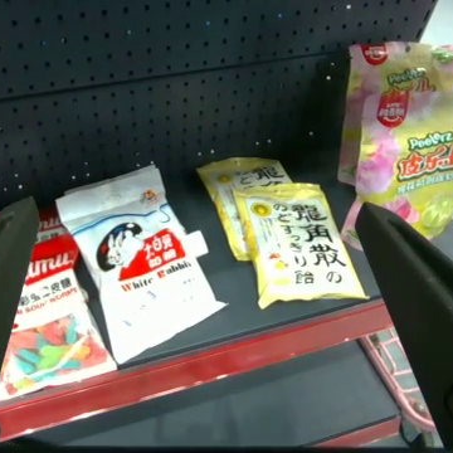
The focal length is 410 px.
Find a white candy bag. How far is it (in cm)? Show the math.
Pixel: (117, 218)
Edge pixels: (96, 184), (171, 334)
Span in pixels = √((171 - 96)² + (334 - 184)²) = 168 px
Physical span ≈ 21.2 cm
Distance from the camera = focal length · physical span / span in pixels = 410 · 21.2 / 168 = 51.7 cm
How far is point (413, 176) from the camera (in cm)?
48.4
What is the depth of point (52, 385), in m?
0.425
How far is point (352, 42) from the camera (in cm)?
57.1
